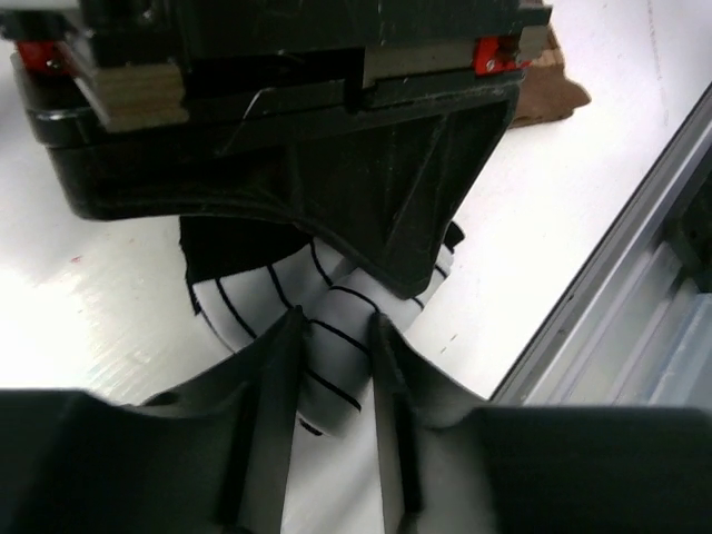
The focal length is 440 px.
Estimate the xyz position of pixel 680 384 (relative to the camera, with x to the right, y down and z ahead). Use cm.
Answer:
(18.7, 6.6, 24.7)

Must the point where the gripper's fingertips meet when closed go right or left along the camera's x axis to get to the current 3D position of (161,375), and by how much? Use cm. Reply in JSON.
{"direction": "left", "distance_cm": 6.0}

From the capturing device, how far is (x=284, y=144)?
3.03 inches

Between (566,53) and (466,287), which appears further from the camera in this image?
(566,53)

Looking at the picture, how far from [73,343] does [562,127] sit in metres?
0.249

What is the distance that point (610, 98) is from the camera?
0.839ft

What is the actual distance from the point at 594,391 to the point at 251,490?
0.208 m

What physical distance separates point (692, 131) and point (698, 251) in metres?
0.087

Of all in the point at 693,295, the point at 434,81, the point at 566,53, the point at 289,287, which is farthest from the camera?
the point at 693,295

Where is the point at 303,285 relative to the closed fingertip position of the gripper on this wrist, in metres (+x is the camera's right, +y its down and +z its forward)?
(-0.013, -0.012, 0.013)

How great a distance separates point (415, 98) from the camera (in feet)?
0.286

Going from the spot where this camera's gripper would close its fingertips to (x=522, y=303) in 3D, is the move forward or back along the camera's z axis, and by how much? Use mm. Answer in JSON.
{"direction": "forward", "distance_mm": 65}

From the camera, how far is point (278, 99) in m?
0.071

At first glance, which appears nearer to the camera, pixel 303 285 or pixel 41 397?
pixel 41 397

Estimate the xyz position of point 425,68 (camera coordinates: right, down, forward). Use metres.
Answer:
(0.014, -0.040, 0.085)

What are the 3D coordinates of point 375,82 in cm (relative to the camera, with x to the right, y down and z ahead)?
(0.4, -3.4, 8.0)

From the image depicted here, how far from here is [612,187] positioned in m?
0.249

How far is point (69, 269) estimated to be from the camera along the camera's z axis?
141 millimetres

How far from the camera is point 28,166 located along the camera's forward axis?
0.456ft

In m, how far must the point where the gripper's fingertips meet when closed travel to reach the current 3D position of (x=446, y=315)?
0.066

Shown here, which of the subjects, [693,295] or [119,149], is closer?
[119,149]

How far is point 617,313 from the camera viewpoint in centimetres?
23.7

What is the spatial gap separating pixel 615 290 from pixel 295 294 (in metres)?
0.183

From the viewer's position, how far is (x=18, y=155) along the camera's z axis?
138 mm

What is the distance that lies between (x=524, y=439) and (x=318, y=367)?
112 millimetres

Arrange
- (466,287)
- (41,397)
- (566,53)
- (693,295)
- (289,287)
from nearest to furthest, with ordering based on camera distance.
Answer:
(41,397) < (289,287) < (466,287) < (566,53) < (693,295)

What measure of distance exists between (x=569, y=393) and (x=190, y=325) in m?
0.183
